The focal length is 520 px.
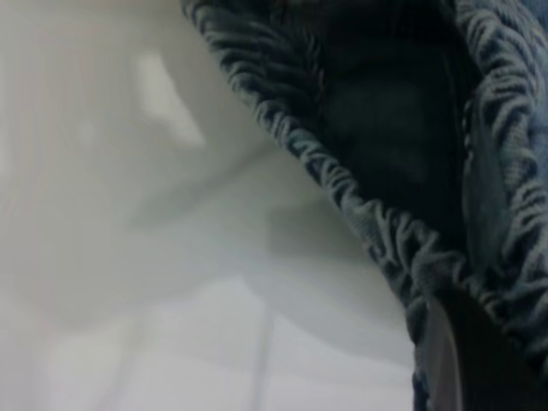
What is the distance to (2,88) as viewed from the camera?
156 millimetres

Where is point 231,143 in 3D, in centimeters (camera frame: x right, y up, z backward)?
(-1.7, 2.4, -18.3)

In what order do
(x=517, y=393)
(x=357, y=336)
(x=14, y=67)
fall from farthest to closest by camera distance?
(x=357, y=336) > (x=14, y=67) > (x=517, y=393)

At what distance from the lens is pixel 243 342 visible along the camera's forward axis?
197 millimetres

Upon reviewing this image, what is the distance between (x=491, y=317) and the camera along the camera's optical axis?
0.113 m

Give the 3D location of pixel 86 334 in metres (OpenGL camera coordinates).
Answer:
(-0.065, -0.041, -0.177)

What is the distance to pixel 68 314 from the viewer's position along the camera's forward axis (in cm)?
17.4

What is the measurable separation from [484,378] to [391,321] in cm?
13.1

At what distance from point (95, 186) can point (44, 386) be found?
69 millimetres

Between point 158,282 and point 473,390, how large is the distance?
12.1 cm

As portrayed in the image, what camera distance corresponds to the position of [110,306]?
179mm

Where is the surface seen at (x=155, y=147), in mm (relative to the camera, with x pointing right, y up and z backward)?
(-41, 21, -173)

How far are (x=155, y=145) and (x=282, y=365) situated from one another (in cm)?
9.7

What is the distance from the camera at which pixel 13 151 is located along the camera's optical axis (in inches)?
6.32

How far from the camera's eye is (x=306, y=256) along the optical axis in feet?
0.658

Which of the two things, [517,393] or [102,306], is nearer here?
[517,393]

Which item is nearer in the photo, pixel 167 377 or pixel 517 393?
pixel 517 393

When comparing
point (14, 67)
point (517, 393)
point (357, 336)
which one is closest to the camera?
point (517, 393)

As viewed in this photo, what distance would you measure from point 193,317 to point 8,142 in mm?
83

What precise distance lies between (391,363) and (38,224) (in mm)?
148

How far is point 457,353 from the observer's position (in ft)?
0.322

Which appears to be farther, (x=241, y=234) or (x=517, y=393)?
(x=241, y=234)

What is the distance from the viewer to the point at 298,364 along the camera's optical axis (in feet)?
0.681
